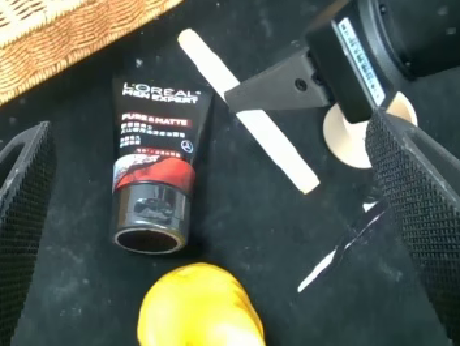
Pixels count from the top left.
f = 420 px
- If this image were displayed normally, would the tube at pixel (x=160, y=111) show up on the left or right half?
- left
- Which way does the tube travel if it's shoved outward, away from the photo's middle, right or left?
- left
